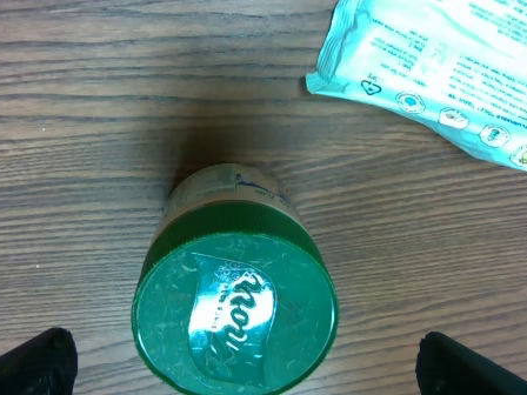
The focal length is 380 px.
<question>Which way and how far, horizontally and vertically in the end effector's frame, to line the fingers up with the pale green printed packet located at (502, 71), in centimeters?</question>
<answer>10.4 cm right, 5.8 cm up</answer>
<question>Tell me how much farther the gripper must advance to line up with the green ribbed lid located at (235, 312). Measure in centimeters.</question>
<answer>approximately 2.1 cm</answer>
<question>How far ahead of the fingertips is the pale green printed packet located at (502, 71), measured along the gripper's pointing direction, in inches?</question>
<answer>approximately 3.7 in</answer>
